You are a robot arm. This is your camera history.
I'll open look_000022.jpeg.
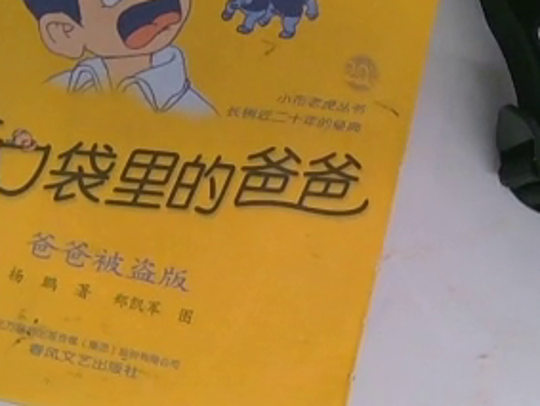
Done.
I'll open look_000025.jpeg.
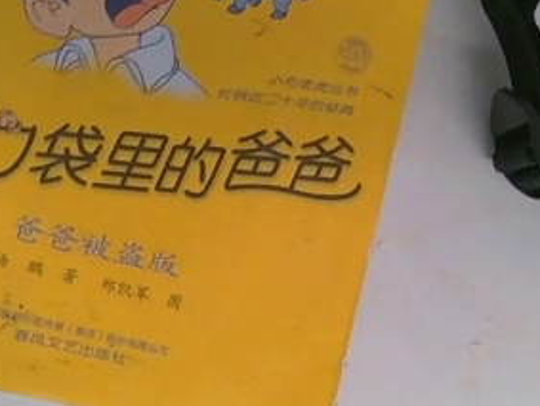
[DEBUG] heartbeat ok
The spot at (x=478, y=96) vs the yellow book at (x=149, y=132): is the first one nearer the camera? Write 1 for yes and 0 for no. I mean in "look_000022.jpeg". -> 0
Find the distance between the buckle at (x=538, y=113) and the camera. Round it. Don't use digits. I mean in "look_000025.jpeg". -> Nineteen centimetres.
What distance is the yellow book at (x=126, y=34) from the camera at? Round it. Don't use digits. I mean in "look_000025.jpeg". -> Nineteen centimetres.
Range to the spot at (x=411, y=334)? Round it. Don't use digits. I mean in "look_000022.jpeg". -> Twenty-two centimetres.
